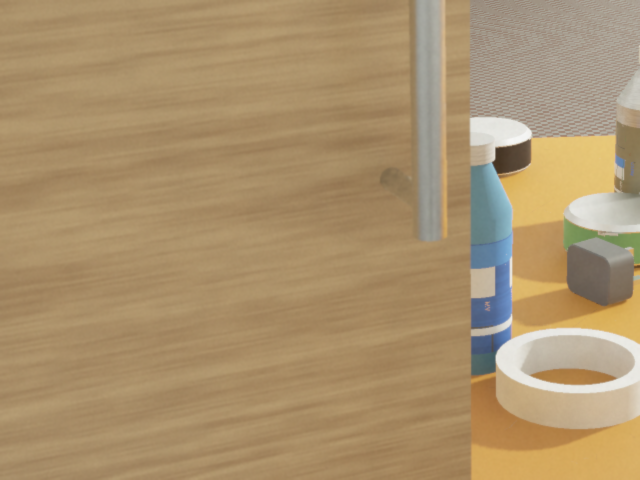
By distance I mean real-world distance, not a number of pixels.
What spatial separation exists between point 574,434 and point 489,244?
0.133 m

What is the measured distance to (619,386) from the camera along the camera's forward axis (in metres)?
0.951

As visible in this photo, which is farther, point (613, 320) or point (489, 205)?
point (613, 320)

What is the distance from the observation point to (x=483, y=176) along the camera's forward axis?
0.995 meters

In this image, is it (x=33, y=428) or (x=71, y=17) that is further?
(x=33, y=428)

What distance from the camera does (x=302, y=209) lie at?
20.11 inches

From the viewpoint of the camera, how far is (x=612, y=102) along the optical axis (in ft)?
13.214

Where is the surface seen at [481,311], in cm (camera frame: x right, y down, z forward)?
(10.4, 4.6, 101.4)

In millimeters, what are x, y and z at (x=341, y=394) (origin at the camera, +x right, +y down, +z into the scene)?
(7, 53, 538)

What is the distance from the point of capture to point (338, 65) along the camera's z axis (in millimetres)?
500

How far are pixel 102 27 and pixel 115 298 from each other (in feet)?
0.283

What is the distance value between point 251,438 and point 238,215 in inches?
3.13

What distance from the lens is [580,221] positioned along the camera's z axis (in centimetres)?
120.0

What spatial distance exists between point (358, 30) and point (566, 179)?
926mm

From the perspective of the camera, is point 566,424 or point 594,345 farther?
point 594,345

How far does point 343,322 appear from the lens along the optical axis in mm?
530

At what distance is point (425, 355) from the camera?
54.6 centimetres

